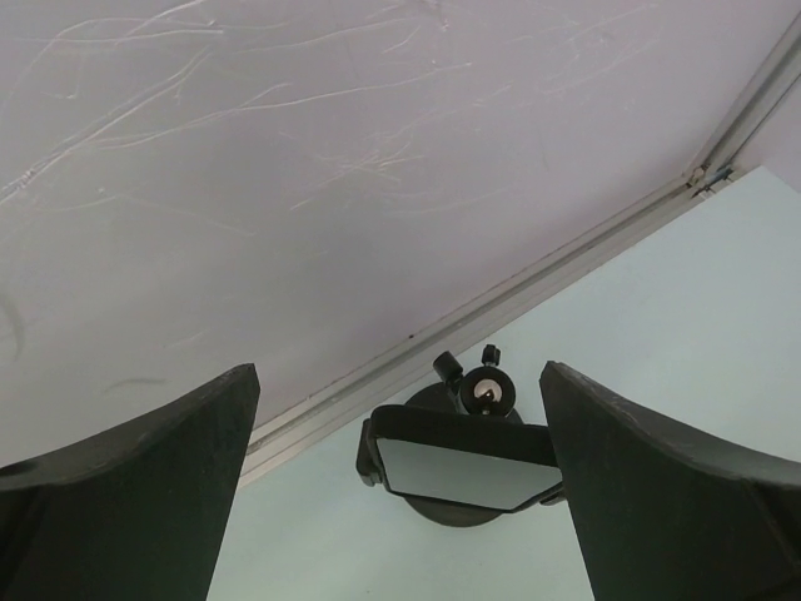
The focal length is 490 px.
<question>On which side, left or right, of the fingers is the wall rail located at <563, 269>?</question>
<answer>The answer is right.</answer>
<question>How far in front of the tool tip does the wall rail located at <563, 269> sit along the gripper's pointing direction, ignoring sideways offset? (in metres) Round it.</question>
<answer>Estimated 0.26 metres.</answer>
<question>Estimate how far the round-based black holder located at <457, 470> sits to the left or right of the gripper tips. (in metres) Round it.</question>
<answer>My estimate is 0.02 metres right.</answer>
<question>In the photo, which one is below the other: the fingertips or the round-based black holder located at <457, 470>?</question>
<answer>The round-based black holder located at <457, 470> appears below the fingertips in the photo.</answer>
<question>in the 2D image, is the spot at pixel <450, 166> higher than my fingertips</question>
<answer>Yes.</answer>
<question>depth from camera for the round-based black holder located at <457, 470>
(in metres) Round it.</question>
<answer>Approximately 0.18 metres.</answer>
